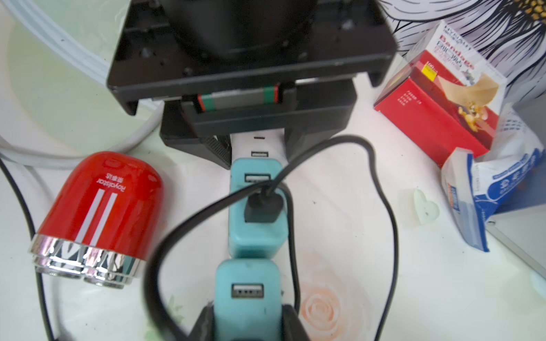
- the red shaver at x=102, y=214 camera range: 112 millimetres
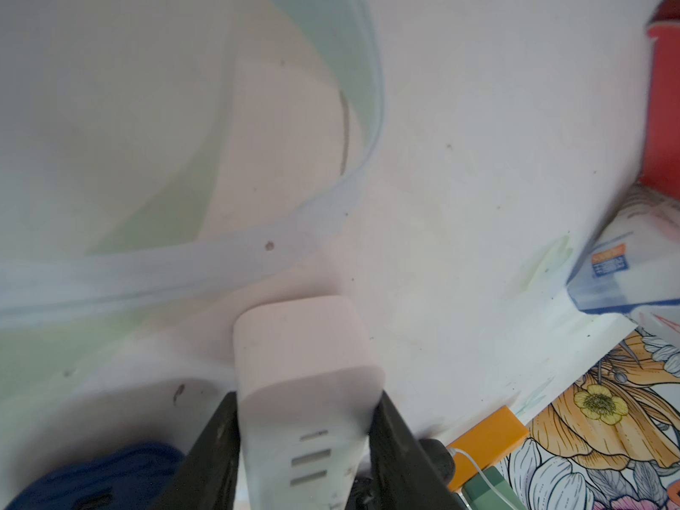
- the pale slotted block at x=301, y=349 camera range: 74 millimetres
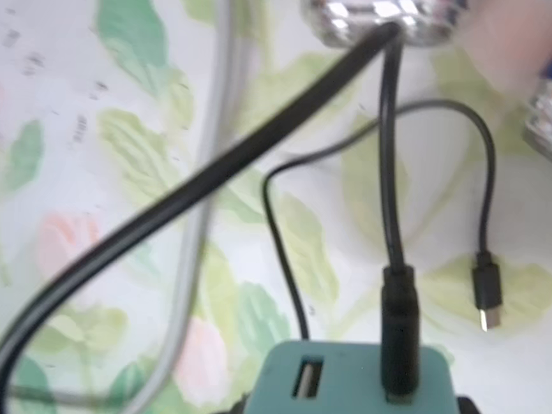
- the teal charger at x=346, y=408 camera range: 80 millimetres
